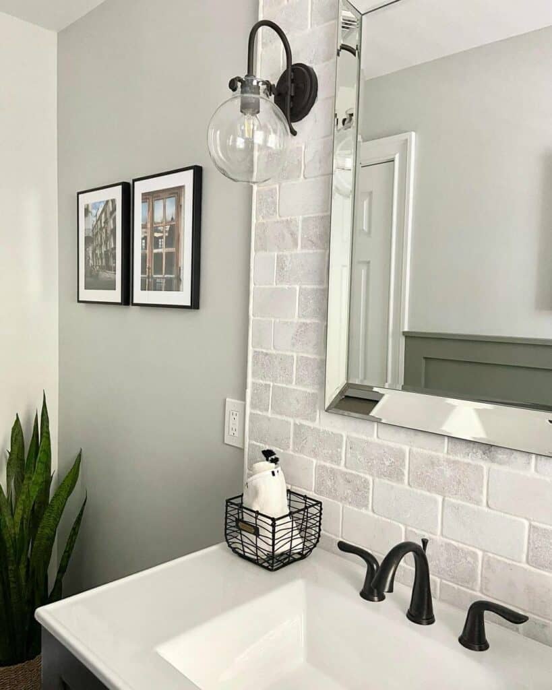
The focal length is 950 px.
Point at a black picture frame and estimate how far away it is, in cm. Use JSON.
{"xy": [194, 242], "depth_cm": 246.3}
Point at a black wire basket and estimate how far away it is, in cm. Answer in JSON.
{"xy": [273, 531], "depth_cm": 202.2}
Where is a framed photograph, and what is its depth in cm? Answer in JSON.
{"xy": [167, 238], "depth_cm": 255.8}
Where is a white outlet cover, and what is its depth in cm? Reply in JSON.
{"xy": [234, 422], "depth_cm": 239.3}
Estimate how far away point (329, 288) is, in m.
2.12
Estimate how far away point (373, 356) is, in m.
2.06
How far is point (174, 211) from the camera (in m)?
2.53
